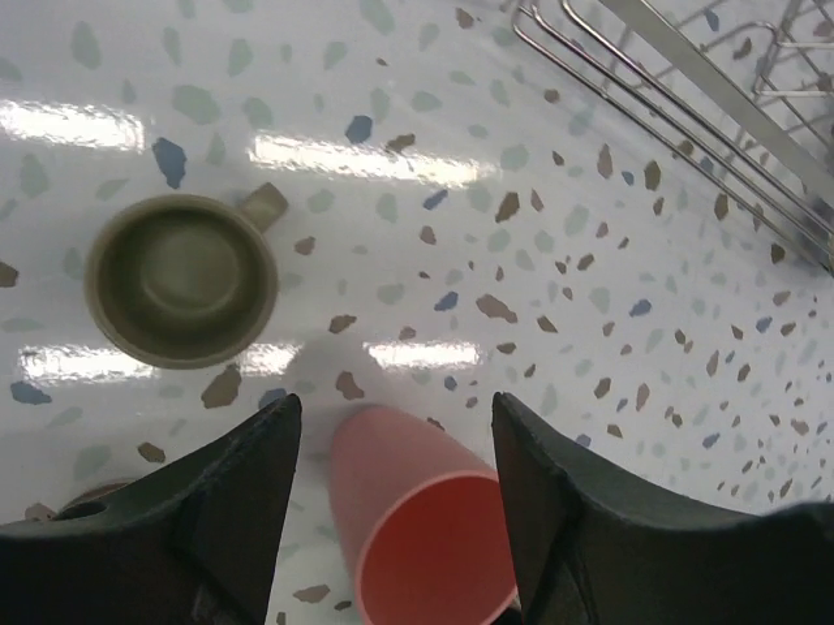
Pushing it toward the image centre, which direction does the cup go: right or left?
right
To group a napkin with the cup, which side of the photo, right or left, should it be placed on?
left
